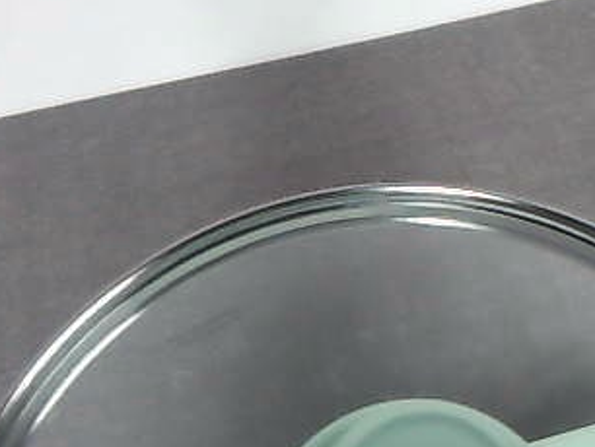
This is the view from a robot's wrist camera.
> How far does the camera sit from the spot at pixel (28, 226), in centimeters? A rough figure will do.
53 cm
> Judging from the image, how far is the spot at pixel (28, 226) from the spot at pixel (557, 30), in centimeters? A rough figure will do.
35 cm
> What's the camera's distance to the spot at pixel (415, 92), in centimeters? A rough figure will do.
56 cm
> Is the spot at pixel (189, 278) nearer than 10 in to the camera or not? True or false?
true
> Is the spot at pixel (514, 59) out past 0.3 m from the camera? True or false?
true
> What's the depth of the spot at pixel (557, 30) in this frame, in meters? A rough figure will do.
0.57 m
